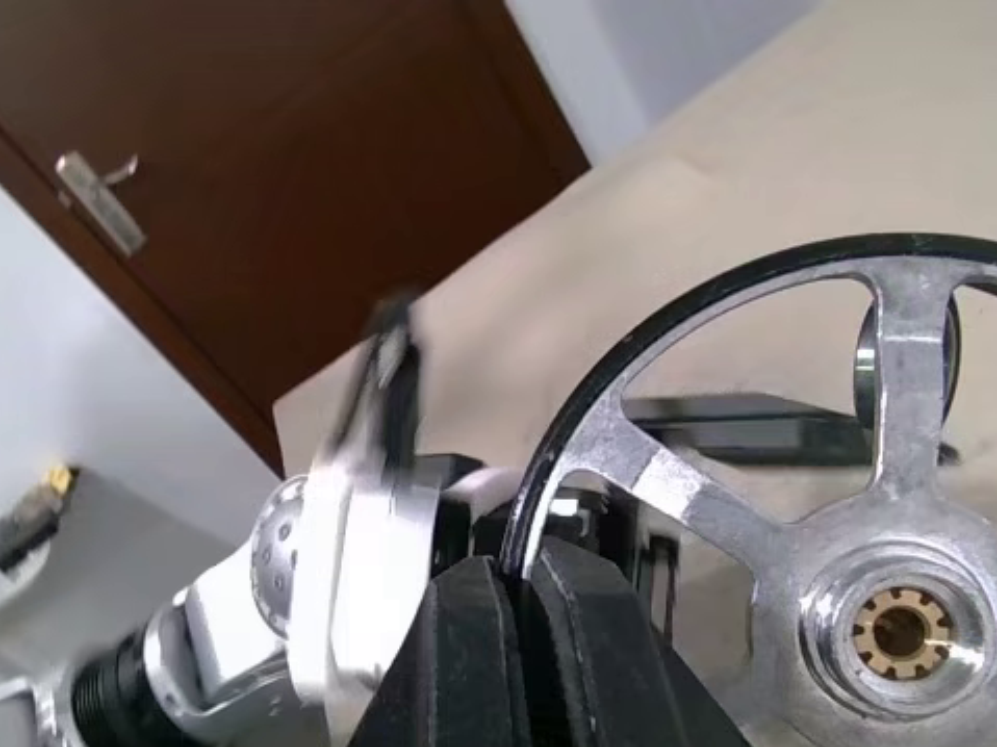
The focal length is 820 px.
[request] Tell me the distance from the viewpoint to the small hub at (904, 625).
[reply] 9.6 centimetres
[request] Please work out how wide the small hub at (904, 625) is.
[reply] 1.1 centimetres
